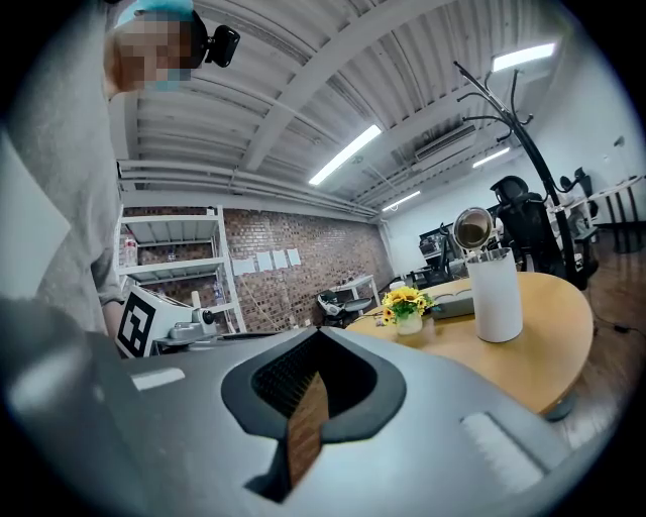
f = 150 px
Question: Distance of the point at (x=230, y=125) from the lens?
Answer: 1.341 meters

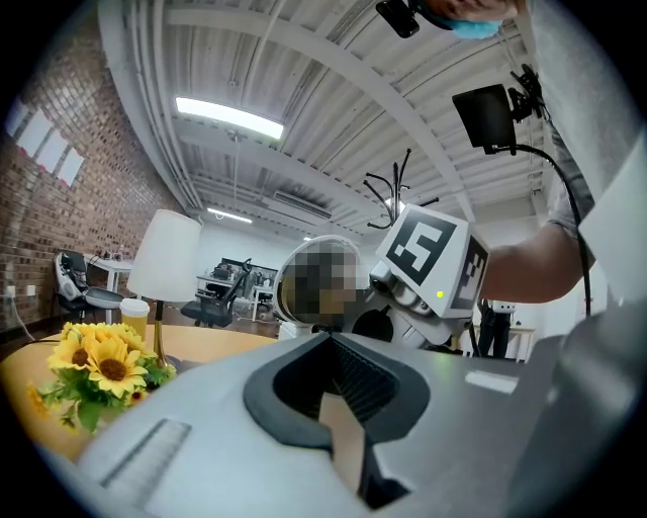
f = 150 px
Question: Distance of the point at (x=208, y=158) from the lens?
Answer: 2.190 meters

